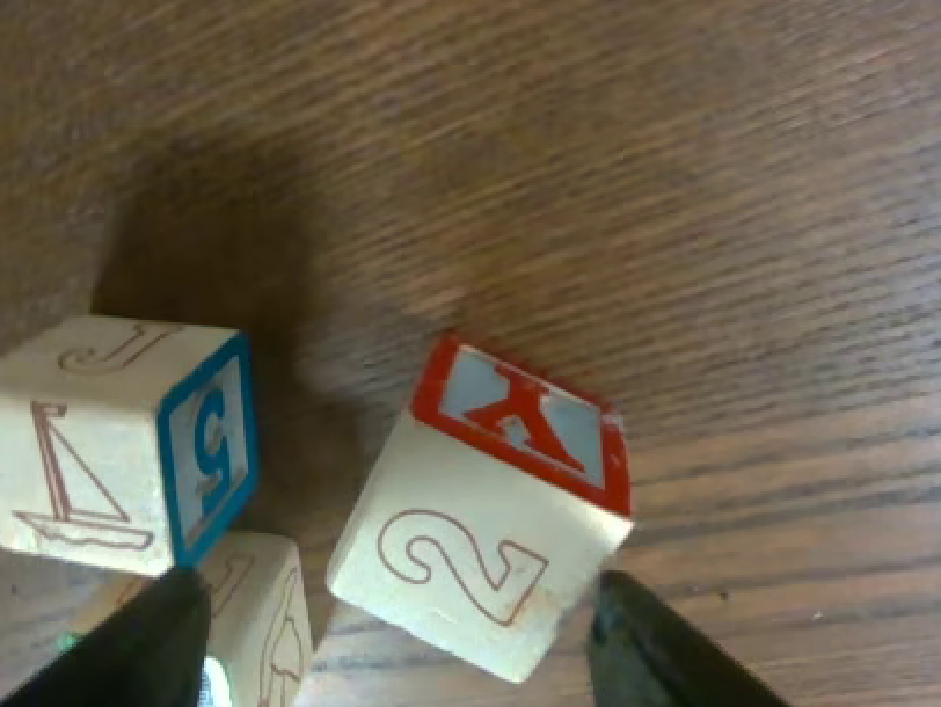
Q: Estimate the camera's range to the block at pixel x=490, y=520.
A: It's roughly 3.6 inches from the lens.
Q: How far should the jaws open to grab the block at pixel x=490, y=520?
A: Just about 1.2 inches.
